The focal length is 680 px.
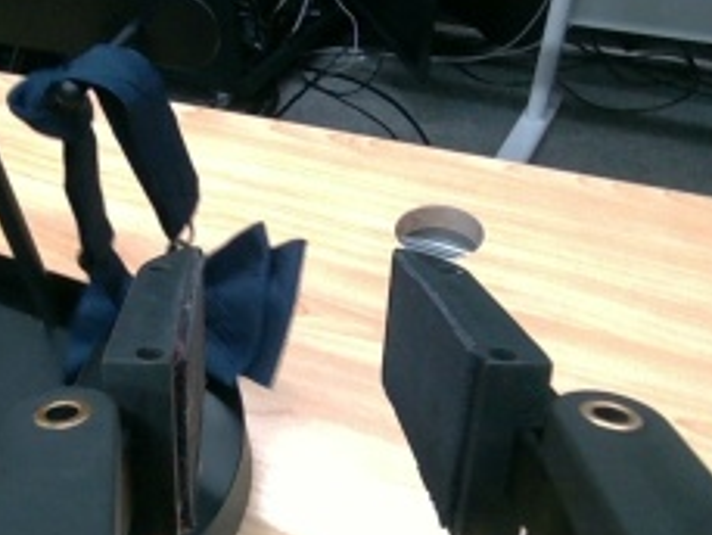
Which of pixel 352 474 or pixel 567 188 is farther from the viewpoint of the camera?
pixel 567 188

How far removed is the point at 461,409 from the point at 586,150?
1.63 m

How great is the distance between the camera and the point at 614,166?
1.57 m

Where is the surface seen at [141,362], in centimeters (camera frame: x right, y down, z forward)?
(-2.3, 1.0, 7.1)

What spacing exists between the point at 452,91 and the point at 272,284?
1.68 metres

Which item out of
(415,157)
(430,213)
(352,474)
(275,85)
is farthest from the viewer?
(275,85)

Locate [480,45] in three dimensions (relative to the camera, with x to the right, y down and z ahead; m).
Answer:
(0.331, -0.612, 1.954)

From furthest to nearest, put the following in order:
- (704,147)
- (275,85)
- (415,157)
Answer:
(275,85)
(704,147)
(415,157)

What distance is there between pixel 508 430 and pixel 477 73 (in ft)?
6.26

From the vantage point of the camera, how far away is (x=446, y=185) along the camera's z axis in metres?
0.44

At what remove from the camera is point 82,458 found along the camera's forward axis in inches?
2.36

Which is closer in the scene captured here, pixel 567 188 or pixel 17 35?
pixel 17 35

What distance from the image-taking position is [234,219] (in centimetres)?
41.5

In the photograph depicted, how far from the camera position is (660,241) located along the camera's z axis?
401 mm

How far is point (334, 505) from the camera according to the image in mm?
275

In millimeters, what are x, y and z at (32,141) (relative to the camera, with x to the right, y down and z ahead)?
(-247, -98, 488)

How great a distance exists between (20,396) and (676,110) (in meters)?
1.75

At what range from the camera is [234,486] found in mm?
252

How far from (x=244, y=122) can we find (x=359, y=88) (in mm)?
1381

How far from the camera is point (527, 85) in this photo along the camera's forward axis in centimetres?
183.0

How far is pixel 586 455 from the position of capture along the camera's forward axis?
0.221 ft

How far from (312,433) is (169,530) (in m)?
0.23

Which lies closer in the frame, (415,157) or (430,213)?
(430,213)
